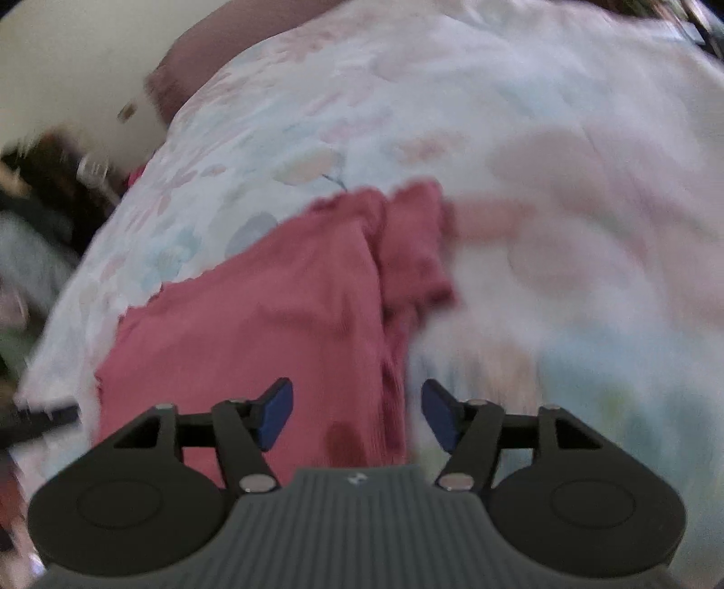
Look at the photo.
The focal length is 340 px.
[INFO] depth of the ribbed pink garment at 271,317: 0.25 m.
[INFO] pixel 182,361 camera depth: 0.28 m.
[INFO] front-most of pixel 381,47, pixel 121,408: Pixel 121,408.
